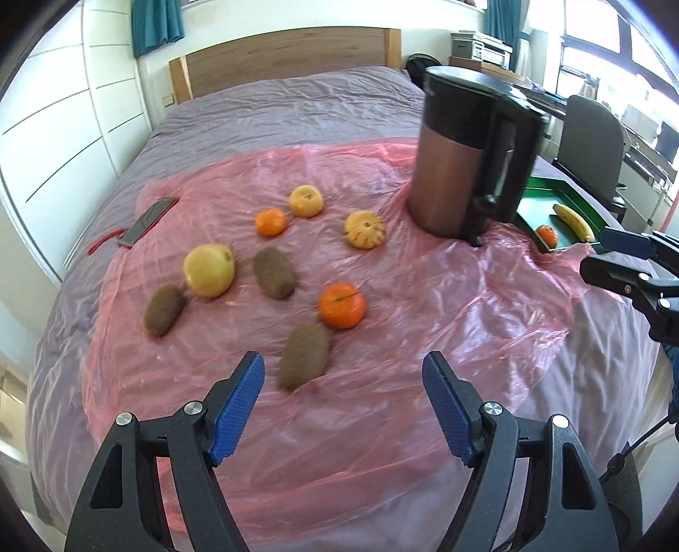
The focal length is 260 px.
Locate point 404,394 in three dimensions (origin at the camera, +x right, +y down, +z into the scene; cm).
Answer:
(5.3, 8.9, 19.9)

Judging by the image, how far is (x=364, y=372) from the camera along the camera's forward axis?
22.0 centimetres

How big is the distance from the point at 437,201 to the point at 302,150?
0.970 ft

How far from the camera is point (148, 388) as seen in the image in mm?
208

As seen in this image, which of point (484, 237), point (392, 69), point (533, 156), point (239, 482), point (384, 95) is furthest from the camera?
point (392, 69)

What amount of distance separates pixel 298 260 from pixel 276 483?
0.25 m

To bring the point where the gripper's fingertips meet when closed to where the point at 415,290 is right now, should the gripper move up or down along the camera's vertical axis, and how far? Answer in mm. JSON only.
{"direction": "up", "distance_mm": 31}

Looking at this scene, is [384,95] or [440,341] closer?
[440,341]

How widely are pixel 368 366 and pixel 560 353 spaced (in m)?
0.23

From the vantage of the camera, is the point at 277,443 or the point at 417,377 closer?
the point at 277,443

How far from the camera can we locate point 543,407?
0.589 feet

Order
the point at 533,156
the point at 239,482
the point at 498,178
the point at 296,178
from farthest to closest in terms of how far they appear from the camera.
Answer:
the point at 296,178 > the point at 498,178 > the point at 533,156 > the point at 239,482

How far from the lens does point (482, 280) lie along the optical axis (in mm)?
274

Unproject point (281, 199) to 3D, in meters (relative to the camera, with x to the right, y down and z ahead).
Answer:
(-0.095, -0.141, 0.397)

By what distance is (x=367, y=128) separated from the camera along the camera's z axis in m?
0.64

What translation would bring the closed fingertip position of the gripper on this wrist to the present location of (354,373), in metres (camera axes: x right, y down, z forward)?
(0.013, 0.041, 0.089)

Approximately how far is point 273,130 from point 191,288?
0.61 meters

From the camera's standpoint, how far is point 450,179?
11.30 inches

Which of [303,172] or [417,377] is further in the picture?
[303,172]

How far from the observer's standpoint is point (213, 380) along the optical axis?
21.7 centimetres

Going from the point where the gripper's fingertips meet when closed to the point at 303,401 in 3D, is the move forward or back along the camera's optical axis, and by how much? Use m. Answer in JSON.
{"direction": "forward", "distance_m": 0.073}

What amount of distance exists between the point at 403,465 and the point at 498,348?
0.14 m

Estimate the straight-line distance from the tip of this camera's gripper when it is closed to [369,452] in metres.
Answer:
0.10

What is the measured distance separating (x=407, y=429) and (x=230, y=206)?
39.9 cm

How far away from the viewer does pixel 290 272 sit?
29.0cm

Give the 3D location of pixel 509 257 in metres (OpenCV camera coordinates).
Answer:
(0.219, -0.038, 0.285)

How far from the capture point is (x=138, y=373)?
219mm
